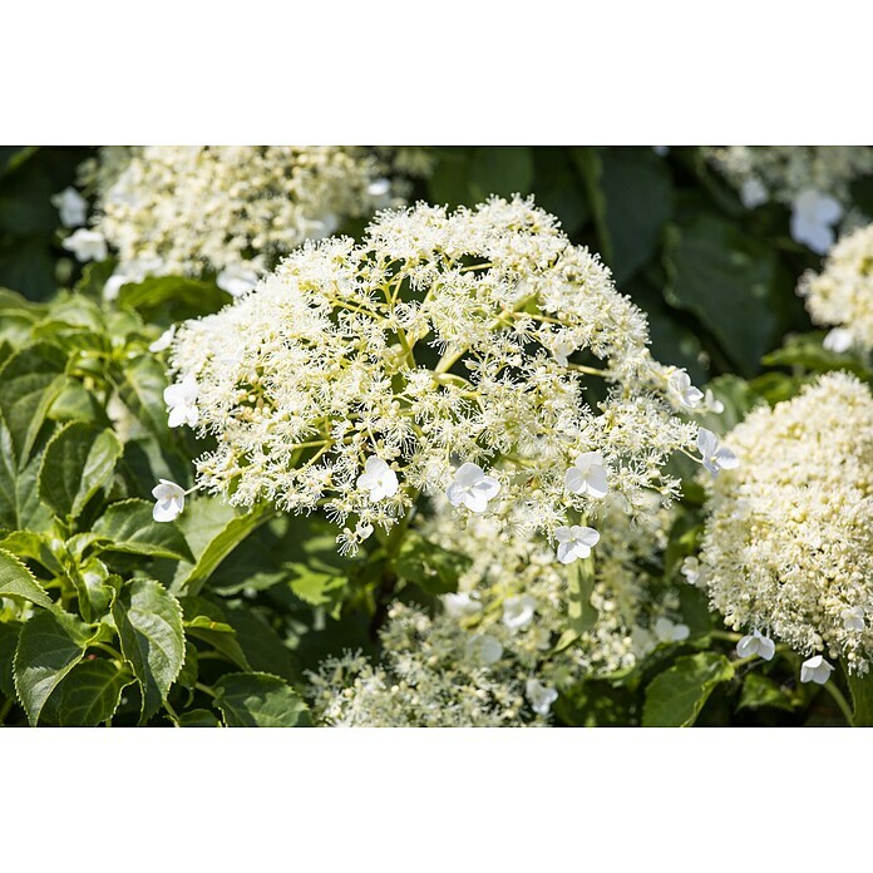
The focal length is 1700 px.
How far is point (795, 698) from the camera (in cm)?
71.7
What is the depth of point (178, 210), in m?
0.815
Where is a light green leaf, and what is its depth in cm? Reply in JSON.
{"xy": [151, 639], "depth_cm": 62.4}
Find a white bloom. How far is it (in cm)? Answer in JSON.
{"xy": [814, 220], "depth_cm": 99.4}
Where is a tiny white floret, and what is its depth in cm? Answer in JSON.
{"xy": [472, 488], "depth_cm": 59.4}
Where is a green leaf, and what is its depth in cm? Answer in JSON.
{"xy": [728, 286], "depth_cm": 96.0}
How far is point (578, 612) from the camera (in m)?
0.677
